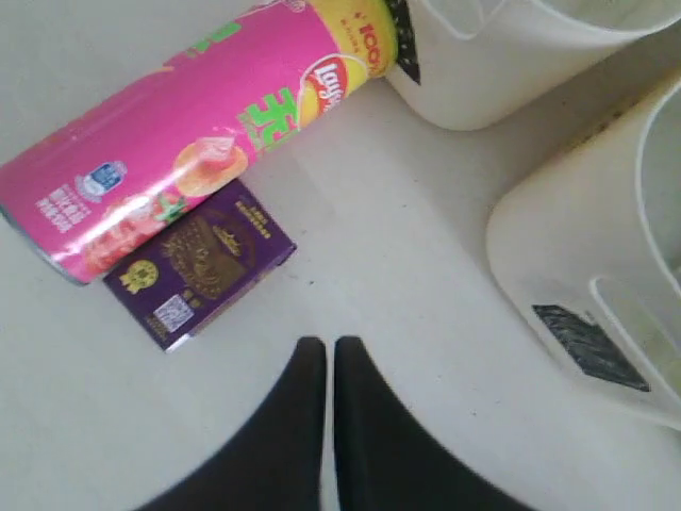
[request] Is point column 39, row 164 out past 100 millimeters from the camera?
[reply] Yes
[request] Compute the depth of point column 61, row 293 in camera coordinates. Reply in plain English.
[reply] The camera is separated from point column 61, row 293 by 27.7 centimeters.
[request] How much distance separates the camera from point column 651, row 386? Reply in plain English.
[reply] From the lens, point column 651, row 386 is about 24.6 centimeters away.
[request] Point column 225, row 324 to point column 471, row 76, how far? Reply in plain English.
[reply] The Euclidean distance from point column 225, row 324 to point column 471, row 76 measures 18.5 centimeters.
